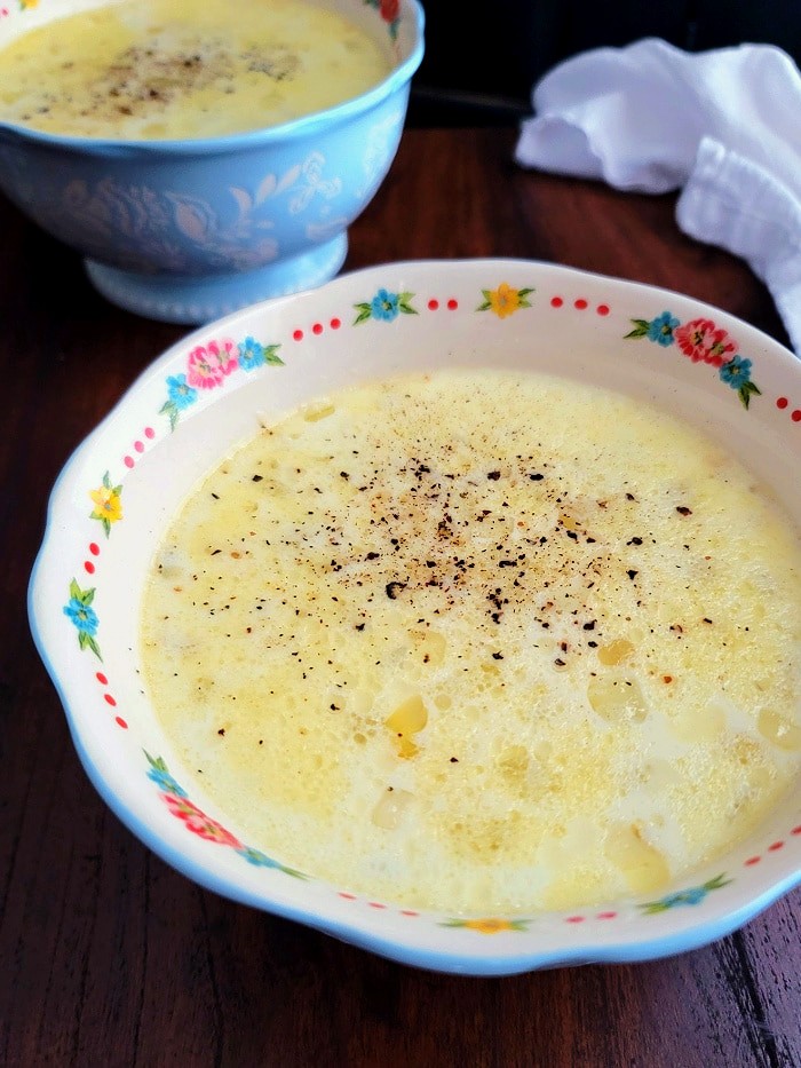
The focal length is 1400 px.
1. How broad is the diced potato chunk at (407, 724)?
8 millimeters
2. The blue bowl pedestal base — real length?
69 millimeters
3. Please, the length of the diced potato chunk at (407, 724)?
13 millimeters
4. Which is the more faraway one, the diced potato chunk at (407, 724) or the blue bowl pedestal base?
The blue bowl pedestal base
